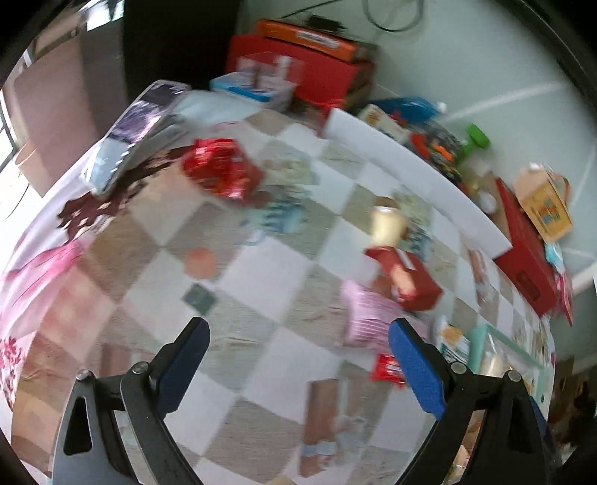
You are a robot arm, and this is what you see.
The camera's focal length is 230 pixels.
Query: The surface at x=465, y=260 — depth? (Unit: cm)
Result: 27.7
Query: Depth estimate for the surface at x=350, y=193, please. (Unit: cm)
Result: 26.5
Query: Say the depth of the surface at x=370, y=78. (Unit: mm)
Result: 446
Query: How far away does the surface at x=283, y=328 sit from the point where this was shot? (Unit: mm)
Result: 180
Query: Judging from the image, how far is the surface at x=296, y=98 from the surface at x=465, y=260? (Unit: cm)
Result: 44.8
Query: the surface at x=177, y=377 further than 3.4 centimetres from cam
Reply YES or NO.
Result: YES.
